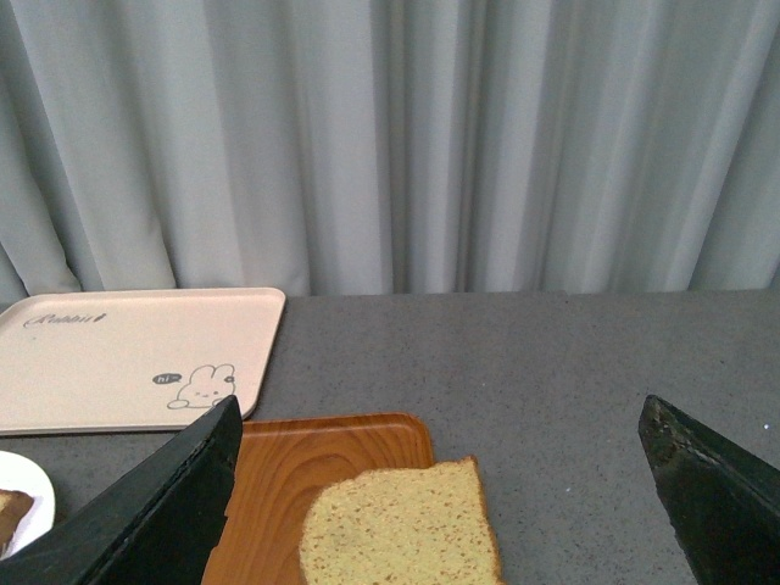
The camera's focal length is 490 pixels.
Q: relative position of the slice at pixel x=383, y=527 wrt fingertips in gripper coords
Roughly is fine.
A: The displacement from the fingertips to the slice at pixel x=383, y=527 in the end-effector frame is 1 inch to the left, 10 inches down and 6 inches forward.
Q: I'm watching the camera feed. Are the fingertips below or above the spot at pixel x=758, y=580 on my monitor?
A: The fingertips appear above the spot at pixel x=758, y=580 in the frame.
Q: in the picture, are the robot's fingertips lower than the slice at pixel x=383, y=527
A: No.
